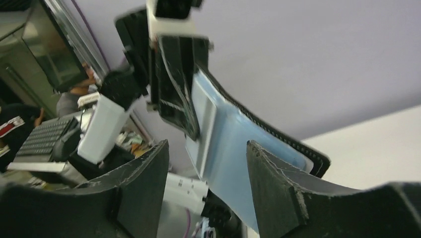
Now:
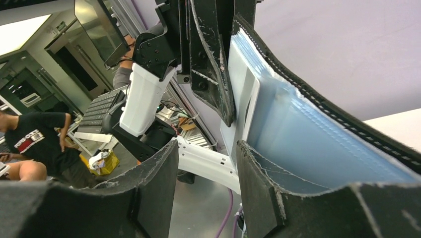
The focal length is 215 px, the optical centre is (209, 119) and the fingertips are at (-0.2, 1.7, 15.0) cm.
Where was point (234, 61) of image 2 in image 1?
[197, 93]
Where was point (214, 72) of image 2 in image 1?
[181, 102]
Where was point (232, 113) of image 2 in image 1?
[197, 131]
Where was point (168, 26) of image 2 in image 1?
[134, 65]
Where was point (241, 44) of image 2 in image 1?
[201, 81]
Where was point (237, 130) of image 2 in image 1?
[200, 144]
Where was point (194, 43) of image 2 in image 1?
[162, 81]
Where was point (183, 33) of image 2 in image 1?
[153, 73]
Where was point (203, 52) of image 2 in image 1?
[171, 87]
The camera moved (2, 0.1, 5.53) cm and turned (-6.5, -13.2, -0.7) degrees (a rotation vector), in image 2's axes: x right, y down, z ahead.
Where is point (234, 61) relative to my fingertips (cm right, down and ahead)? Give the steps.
Match in image 1: (197, 93)
Lens distortion: small
Corrected for the turn = (197, 93) rotated by (6.5, 13.2, 0.7) degrees = (248, 67)
Shift in x = 248 - 234 = 14 px
Pixels from centre = 248 - 209 = 39 px
Depth = (focal length * move right - pixels from centre * move ahead) / shift = (215 * 2 - 39 * 5.53) / 14 = (430 - 215.67) / 14 = 214.33 / 14 = 15.3 cm
Right of the camera = (x - centre x) * depth / focal length = (234 - 209) * 15.3 / 215 = 1.8 cm
Down from the camera = (y - centre y) * depth / focal length = (61 - 119) * 15.3 / 215 = -4.1 cm
From the fingertips = (right, down, depth) - fingertips = (1.8, -4.1, 15.3) - (-0.2, 1.7, 15.0) = (2.0, -5.8, 0.3) cm
Between the fingers? no
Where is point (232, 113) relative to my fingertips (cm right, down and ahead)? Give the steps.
Match in image 1: (197, 131)
Lens distortion: small
Corrected for the turn = (197, 131) rotated by (6.5, 13.2, 0.7) degrees = (247, 107)
Shift in x = 247 - 232 = 15 px
Pixels from centre = 247 - 209 = 38 px
Depth = (focal length * move right - pixels from centre * move ahead) / shift = (215 * 2 - 38 * 5.53) / 15 = (430 - 210.14) / 15 = 219.86 / 15 = 14.7 cm
Right of the camera = (x - centre x) * depth / focal length = (232 - 209) * 14.7 / 215 = 1.6 cm
Down from the camera = (y - centre y) * depth / focal length = (113 - 119) * 14.7 / 215 = -0.4 cm
From the fingertips = (right, down, depth) - fingertips = (1.6, -0.4, 14.7) - (-0.2, 1.7, 15.0) = (1.8, -2.1, -0.3) cm
Between the fingers? maybe
